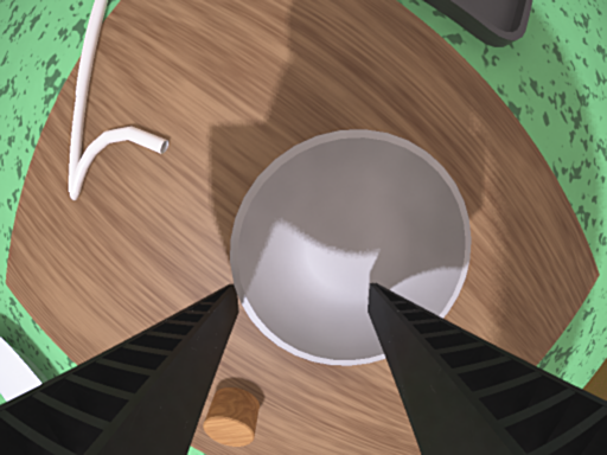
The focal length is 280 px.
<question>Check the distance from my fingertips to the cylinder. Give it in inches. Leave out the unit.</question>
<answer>3.1</answer>
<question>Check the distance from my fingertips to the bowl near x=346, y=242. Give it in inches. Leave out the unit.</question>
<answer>1.3</answer>
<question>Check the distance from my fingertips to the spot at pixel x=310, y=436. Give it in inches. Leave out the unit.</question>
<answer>4.6</answer>
